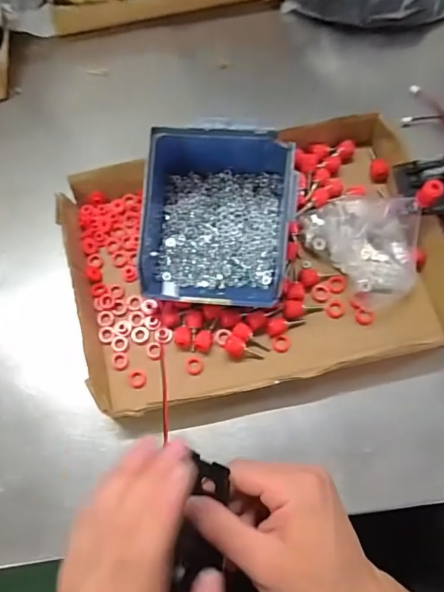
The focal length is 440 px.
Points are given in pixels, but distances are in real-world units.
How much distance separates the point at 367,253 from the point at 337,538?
0.27 meters

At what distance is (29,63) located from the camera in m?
0.53

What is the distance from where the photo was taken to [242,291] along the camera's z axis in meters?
0.40

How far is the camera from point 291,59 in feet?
1.86

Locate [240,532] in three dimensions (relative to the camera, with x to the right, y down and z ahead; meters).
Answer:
(0.012, 0.144, 0.250)

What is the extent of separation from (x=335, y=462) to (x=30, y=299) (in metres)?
0.34

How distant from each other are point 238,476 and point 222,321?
0.16 meters

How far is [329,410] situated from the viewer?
0.38 metres

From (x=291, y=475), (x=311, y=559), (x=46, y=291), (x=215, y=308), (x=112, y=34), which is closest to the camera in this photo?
(x=311, y=559)

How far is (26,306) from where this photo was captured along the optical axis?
44.2 cm

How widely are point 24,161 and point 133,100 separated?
0.15 m

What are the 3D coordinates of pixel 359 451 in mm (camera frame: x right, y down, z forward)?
(115, 132, 362)

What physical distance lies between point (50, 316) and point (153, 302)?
0.12 meters

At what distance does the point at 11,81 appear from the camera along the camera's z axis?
52.3cm

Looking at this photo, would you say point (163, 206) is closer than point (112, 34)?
Yes

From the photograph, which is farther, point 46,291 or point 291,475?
point 46,291

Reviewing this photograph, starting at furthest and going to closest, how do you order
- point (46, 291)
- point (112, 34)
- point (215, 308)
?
point (112, 34) > point (46, 291) > point (215, 308)

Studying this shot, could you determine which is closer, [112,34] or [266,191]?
[266,191]

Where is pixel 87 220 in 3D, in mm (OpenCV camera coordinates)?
(-134, -71, 445)

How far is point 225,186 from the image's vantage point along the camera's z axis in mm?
438

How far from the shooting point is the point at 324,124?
0.45m

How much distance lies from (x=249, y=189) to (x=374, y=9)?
0.785 feet

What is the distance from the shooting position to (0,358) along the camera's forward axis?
40.5cm
